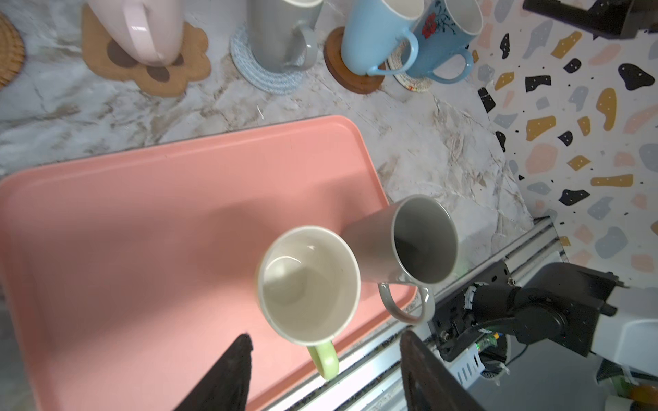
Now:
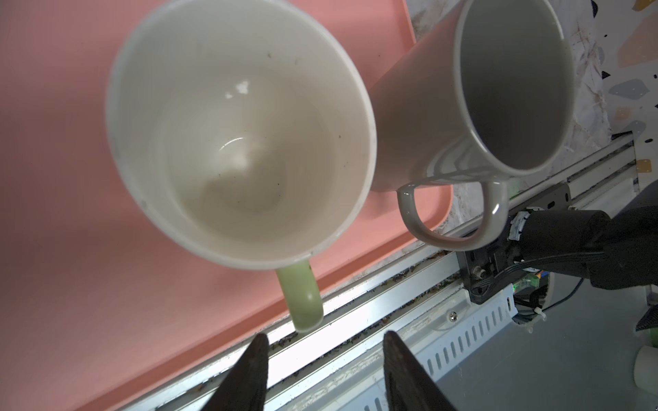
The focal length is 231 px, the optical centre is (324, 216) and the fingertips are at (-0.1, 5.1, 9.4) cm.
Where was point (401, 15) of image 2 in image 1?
[371, 170]
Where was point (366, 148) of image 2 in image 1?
[356, 281]
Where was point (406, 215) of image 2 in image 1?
[384, 300]
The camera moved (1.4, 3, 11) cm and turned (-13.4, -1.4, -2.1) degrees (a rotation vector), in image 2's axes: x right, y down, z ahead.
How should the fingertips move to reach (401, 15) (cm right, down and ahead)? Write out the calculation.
Match in image 1: (371, 170)
Lens distortion: small, but non-square pixels can throw off triangulation
Depth by eye ≈ 20.6 cm
Right of the camera ≈ 6.8 cm
Down from the camera ≈ -16.7 cm
From the fingertips = (right, down, depth) - fingertips = (6.8, -16.7, 20.6) - (-0.1, 5.1, 9.4) = (6.9, -21.8, 11.2) cm
Between the fingers? no
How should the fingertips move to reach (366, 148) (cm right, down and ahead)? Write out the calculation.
Match in image 1: (356, 281)
Lens distortion: small, but non-square pixels can throw off triangulation
Depth by eye ≈ 8.9 cm
Right of the camera ≈ 1.6 cm
Down from the camera ≈ -2.4 cm
From the fingertips = (right, down, depth) - fingertips = (1.6, -2.4, 8.9) - (-0.1, 5.1, 9.4) = (1.7, -7.5, -0.5) cm
Between the fingers? no
